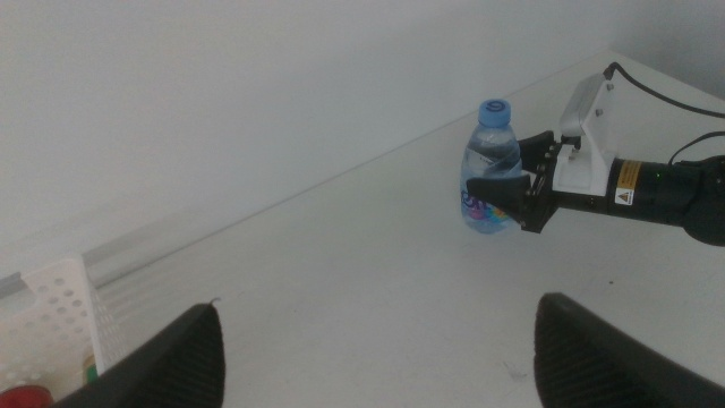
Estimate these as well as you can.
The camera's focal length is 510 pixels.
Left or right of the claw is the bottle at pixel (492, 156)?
Right
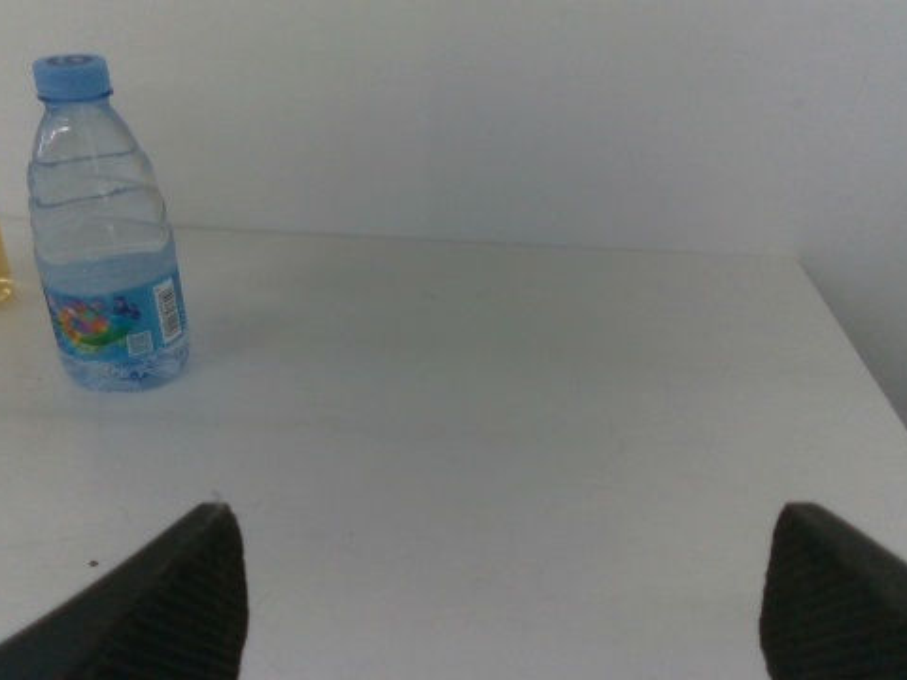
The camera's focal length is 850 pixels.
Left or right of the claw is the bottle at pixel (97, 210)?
Left
